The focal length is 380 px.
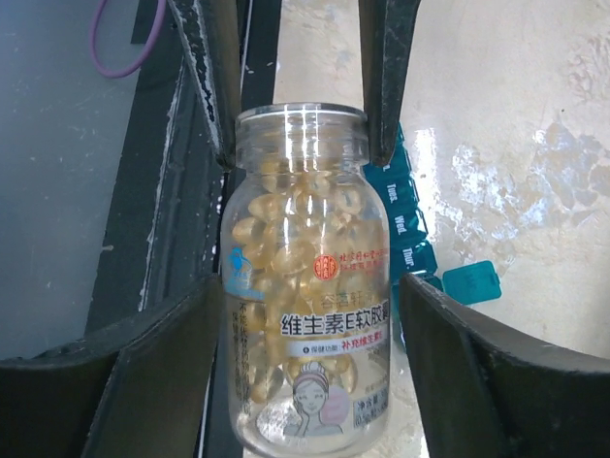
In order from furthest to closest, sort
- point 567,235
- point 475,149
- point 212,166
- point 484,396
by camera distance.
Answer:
1. point 212,166
2. point 475,149
3. point 567,235
4. point 484,396

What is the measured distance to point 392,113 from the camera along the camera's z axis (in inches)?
4.10

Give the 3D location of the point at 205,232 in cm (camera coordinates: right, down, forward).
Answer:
(-9.2, 0.3, 35.5)

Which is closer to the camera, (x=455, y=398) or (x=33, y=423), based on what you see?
(x=33, y=423)

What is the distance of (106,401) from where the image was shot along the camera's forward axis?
0.07 metres

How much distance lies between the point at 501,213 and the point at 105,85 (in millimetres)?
423

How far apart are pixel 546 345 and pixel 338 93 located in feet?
1.12

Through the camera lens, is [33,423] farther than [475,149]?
No

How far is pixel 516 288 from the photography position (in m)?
0.30

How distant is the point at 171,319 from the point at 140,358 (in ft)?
0.06

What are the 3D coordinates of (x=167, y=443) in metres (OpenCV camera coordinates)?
(-0.035, 0.054, 0.095)

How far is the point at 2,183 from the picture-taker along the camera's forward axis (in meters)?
0.40

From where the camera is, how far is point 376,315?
98 millimetres

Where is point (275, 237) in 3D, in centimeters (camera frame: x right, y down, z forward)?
(-0.7, 0.2, 9.5)

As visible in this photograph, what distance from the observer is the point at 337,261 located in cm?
9.4

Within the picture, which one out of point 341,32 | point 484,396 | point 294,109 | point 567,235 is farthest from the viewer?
point 341,32

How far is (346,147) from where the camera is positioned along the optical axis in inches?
4.04

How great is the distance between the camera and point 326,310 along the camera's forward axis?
0.09 m

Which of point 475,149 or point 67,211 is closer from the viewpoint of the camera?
point 475,149

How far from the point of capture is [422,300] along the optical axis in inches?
4.62

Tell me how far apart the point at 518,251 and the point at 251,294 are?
29.1 cm

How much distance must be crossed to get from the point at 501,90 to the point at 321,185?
1.112 feet

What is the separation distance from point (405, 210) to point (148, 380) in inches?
10.32
